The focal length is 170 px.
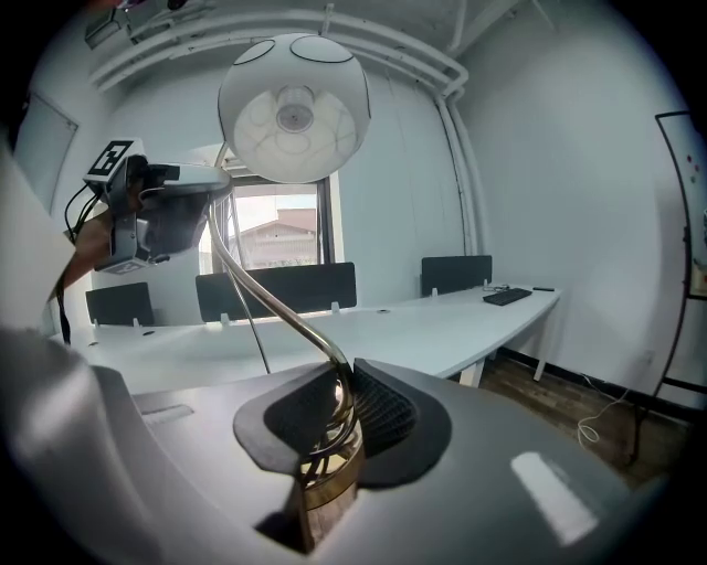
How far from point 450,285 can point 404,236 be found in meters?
0.455

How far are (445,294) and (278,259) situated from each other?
3.794 ft

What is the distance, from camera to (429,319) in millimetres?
645

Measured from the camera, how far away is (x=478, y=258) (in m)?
1.111

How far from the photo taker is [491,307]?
68.0cm

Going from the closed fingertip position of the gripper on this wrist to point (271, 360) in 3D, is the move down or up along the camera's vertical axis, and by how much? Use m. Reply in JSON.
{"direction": "down", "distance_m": 0.169}

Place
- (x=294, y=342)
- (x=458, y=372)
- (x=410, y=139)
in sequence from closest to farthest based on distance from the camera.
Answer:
1. (x=458, y=372)
2. (x=294, y=342)
3. (x=410, y=139)

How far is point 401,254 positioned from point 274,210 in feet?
2.977

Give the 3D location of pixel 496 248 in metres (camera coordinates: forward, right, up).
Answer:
(1.212, 1.283, 0.284)

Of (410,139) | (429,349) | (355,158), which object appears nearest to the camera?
(429,349)

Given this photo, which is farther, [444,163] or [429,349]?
[444,163]

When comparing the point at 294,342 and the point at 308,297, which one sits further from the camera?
the point at 308,297

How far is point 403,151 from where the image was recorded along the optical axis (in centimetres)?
100.2

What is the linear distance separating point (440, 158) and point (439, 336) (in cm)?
143.9

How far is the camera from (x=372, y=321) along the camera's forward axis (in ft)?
2.237

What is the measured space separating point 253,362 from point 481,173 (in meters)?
2.051

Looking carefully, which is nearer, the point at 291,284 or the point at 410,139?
the point at 291,284

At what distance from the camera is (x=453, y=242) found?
1199mm

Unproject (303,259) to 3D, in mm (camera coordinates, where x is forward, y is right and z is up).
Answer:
(1126, -346, 144)

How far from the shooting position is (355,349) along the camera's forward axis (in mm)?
464

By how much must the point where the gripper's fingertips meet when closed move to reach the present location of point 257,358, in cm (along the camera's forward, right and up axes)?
(31.1, -26.7, -17.0)

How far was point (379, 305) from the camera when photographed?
0.942 meters

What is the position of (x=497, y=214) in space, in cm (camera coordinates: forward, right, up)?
(114.4, 127.4, 58.3)

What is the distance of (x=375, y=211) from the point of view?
37.57 inches

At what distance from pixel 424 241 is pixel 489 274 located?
2.271ft

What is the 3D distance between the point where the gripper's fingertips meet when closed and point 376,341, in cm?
42.8

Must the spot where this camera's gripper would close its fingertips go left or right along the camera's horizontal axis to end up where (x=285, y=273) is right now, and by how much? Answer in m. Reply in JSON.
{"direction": "left", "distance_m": 0.308}
